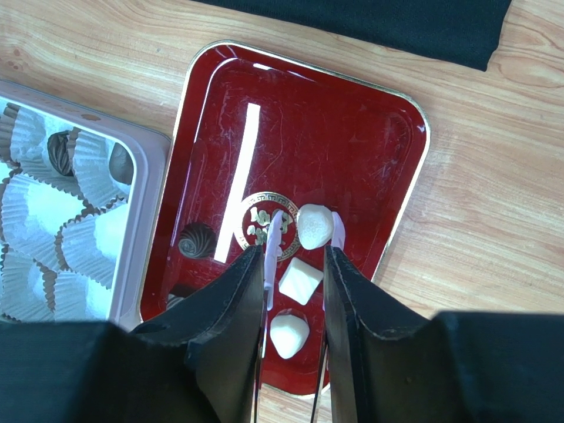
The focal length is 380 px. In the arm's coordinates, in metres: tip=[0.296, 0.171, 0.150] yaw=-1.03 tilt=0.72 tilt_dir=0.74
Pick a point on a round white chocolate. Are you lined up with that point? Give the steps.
Round white chocolate: at (315, 226)
Where the gripper would land if it went straight down: (323, 200)
Gap right in the picture ≈ -0.005 m
Gap up in the picture ≈ -0.016 m
Picture right, in the arm's axes = (cos(yaw), sin(yaw)) = (cos(-1.03), sin(-1.03)) = (0.515, -0.857)
Picture up, in the arm's axes = (-sin(yaw), cos(yaw)) = (0.857, 0.515)
Move = gap right × picture right + gap up × picture up = -0.005 × (0.515, -0.857) + (-0.016) × (0.857, 0.515) = (-0.016, -0.004) m
New position = tip + move = (0.296, 0.171) + (-0.016, -0.004) = (0.280, 0.167) m
Length of the move = √((-0.016)² + (-0.004)²) = 0.016 m
Lined up (within 0.02 m)? 0.016 < 0.02, so yes
